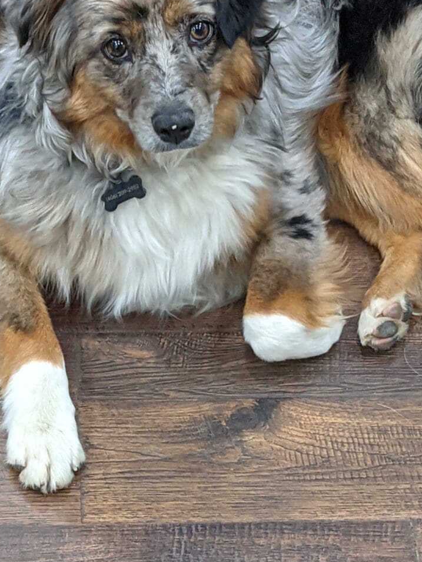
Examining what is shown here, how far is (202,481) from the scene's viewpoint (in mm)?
2619

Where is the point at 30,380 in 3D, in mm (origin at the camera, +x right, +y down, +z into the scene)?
(-453, 251, 2700)

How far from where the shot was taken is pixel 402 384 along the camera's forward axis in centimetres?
285

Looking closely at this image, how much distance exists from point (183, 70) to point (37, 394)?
34.3 inches

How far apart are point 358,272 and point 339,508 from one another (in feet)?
2.77

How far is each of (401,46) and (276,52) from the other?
1.22ft

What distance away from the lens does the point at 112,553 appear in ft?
8.11

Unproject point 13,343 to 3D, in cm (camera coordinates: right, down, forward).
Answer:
(-51, 16, 280)

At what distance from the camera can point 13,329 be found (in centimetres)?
283

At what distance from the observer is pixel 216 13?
269 cm

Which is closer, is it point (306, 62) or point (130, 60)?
point (130, 60)

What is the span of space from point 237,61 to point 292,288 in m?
0.61

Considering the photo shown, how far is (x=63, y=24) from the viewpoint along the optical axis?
8.73 ft

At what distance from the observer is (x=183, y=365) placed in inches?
114

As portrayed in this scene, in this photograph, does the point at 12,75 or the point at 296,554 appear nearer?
the point at 296,554

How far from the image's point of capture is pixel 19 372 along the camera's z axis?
8.94ft

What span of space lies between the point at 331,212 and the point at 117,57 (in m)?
0.95

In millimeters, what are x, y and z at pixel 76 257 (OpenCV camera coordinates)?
(-367, -62, 2949)

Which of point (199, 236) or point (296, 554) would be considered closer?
point (296, 554)

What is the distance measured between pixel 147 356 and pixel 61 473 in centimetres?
48

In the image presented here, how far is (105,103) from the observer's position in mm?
2712
